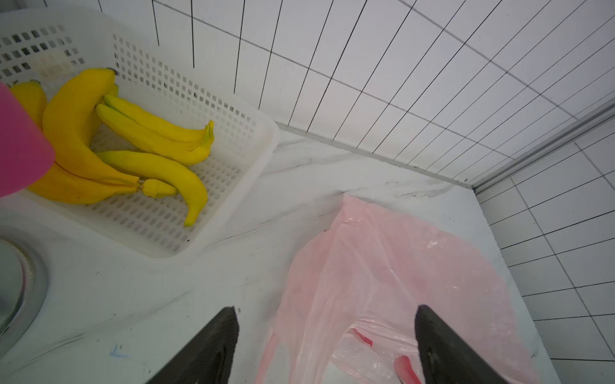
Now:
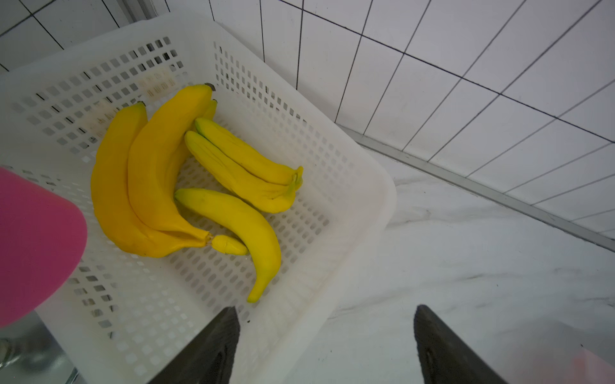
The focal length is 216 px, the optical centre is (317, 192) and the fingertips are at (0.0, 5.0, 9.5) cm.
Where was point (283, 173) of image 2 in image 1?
[195, 133]
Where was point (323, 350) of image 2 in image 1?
[251, 248]
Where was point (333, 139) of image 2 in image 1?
[232, 102]
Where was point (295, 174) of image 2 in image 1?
[207, 128]
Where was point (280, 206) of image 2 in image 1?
[199, 155]
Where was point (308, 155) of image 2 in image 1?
[215, 120]
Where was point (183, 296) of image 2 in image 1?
[124, 232]
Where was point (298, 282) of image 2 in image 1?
[224, 207]
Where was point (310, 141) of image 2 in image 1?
[214, 108]
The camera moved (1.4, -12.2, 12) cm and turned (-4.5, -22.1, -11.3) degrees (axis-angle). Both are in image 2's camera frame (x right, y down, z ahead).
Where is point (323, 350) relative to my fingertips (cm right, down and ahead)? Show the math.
In image 1: (251, 248)
Lens distortion: small
Corrected for the turn = (251, 248) rotated by (4.5, 22.1, 11.3) degrees = (329, 223)
Shift in y = 223 - 350 = -127 px
Pixels from centre = 223 - 192 = 31 px
Depth = (focal length · move down - pixels from centre · move ahead) / shift = (216 · (-12.2) - 31 · 12) / (-127) = (-2635.2 - 372) / (-127) = -3007.2 / (-127) = 23.7 cm
Right of the camera ≈ 0.6 cm
Down from the camera ≈ 16.3 cm
From the fingertips = (right, down, depth) - fingertips = (0.6, 16.3, 23.7) - (0.0, 5.0, 9.5) = (0.6, 11.3, 14.2) cm
Between the fingers? no
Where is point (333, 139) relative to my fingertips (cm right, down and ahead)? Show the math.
In image 1: (232, 102)
Lens distortion: small, but non-square pixels can throw off triangulation
Depth by eye ≈ 24.9 cm
Right of the camera ≈ 1.9 cm
Down from the camera ≈ -5.8 cm
From the fingertips = (right, down, depth) - fingertips = (1.9, -5.8, 24.9) - (0.0, 5.0, 9.5) = (1.9, -10.8, 15.4) cm
Between the fingers? no
